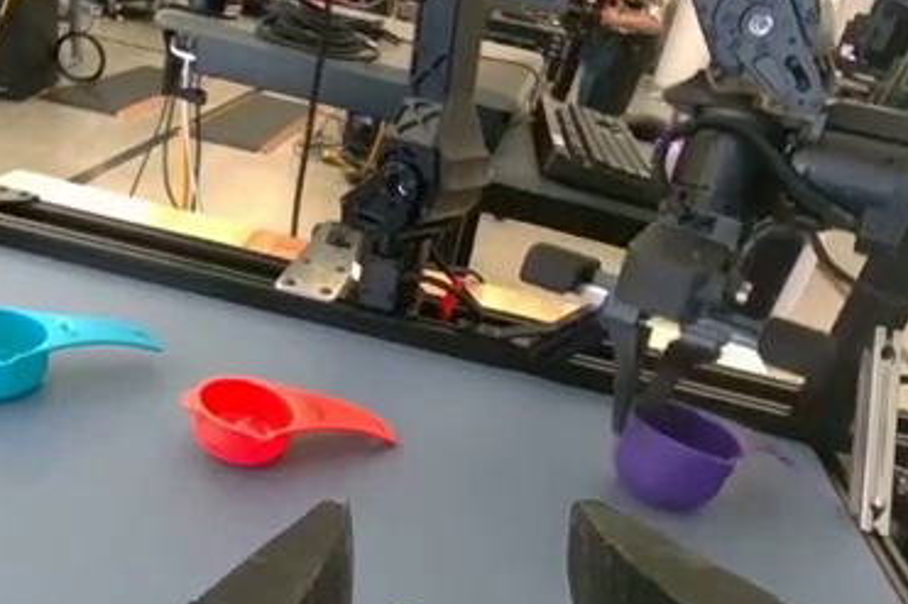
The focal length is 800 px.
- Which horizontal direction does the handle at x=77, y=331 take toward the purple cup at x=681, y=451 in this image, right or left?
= right
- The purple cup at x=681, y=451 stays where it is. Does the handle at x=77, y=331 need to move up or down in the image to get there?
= down
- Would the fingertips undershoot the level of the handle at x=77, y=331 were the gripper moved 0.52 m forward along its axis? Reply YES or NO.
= NO
